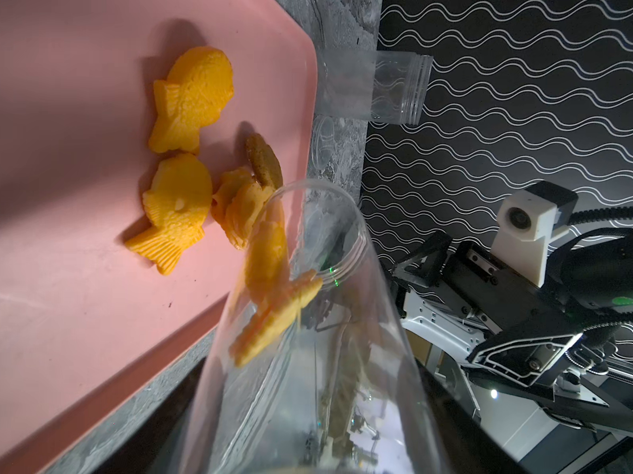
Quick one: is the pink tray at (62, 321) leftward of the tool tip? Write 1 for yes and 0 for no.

1

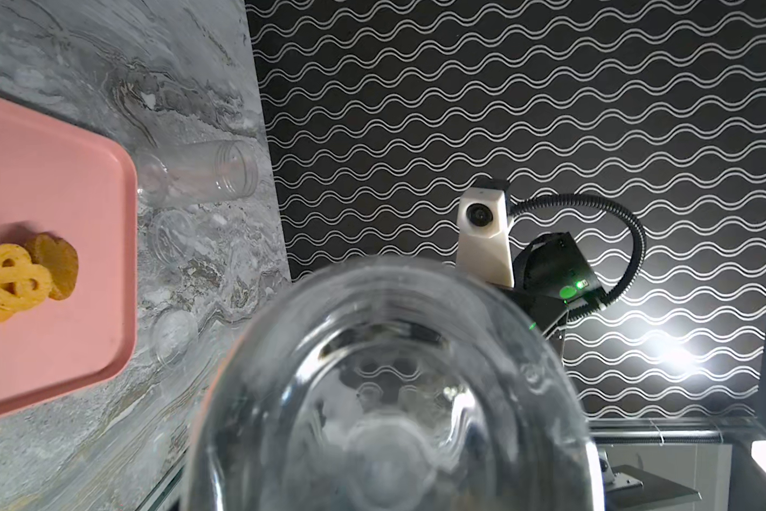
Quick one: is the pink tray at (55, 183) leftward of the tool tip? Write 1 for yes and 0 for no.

1

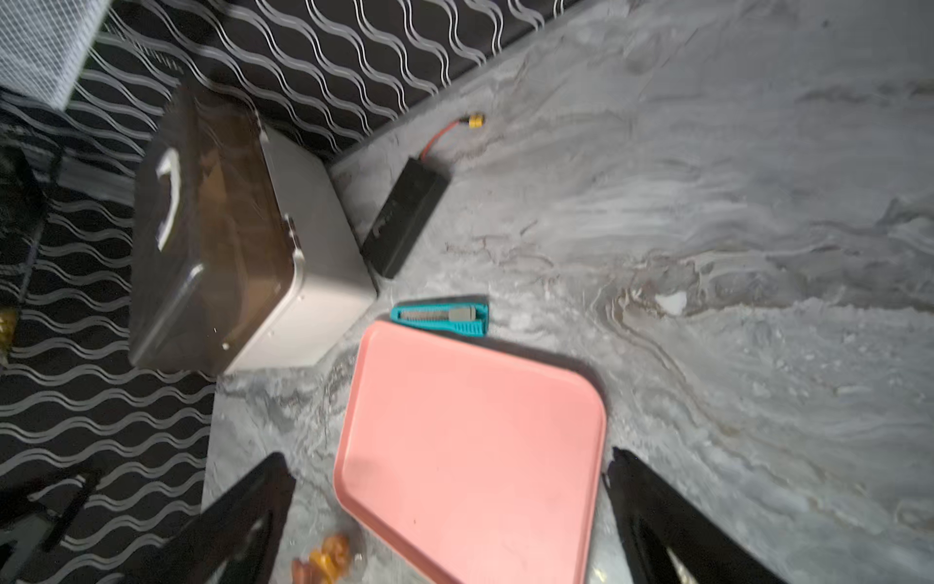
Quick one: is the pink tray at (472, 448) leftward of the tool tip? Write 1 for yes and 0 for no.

0

